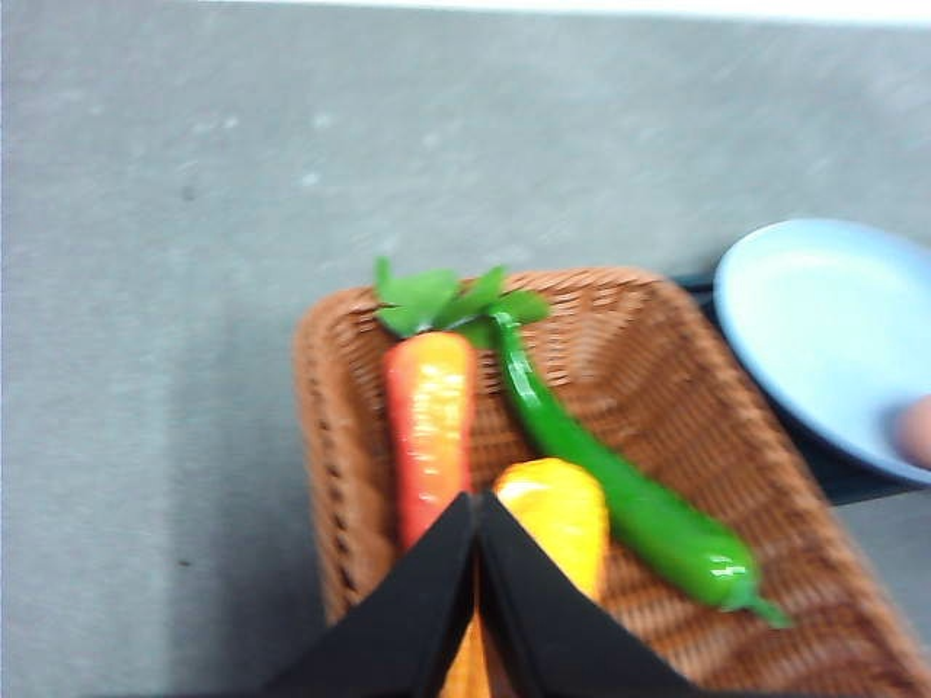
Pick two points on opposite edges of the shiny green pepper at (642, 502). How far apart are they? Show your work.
Real size: about 15.0 cm
Edges: (501, 365), (759, 615)
Size in pixels = sqrt((759 - 501)^2 + (615 - 365)^2) = 359 px
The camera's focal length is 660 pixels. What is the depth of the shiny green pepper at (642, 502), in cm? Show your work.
Depth = focal length * real size / size in pixels = 660 * 15.0 / 359 = 27.6 cm
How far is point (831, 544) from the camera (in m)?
0.266
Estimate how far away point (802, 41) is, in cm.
77.2
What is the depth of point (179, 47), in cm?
54.7
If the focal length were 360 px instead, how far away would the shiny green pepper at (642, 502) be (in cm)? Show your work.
Depth = focal length * real size / size in pixels = 360 * 15.0 / 359 = 15.0 cm
